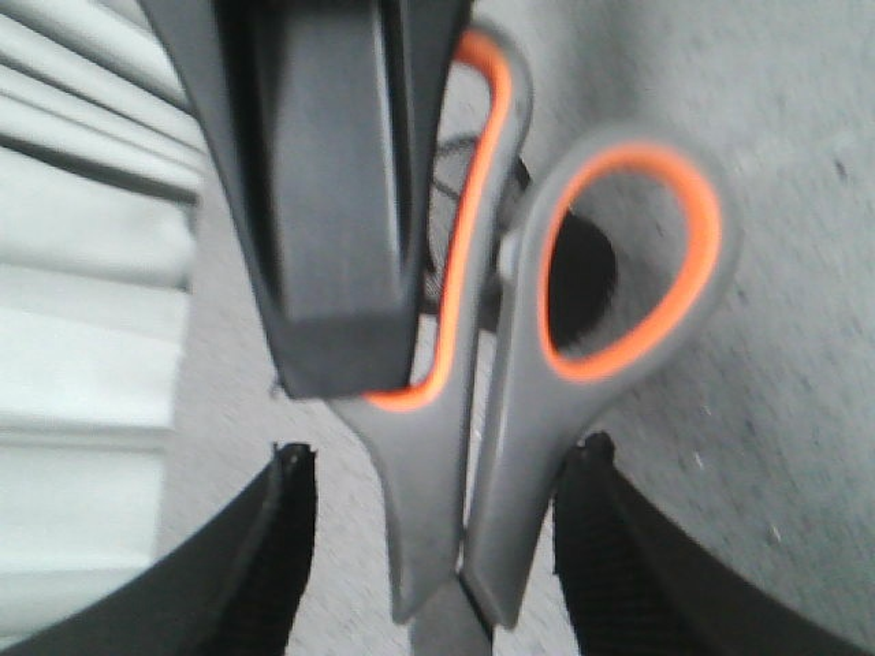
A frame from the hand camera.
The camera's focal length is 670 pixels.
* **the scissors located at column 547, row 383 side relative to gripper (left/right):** right
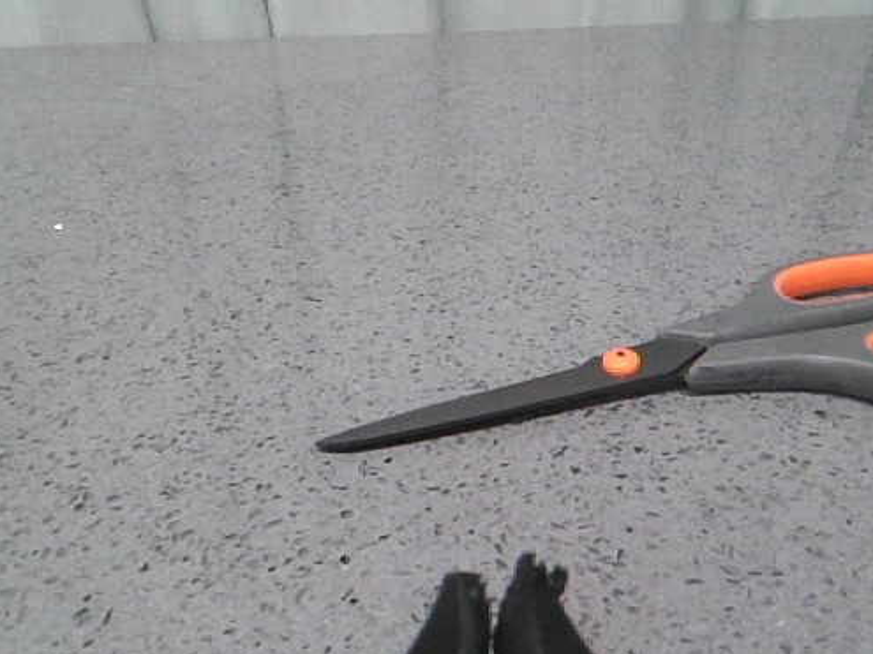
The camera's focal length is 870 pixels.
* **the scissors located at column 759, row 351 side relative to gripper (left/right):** right
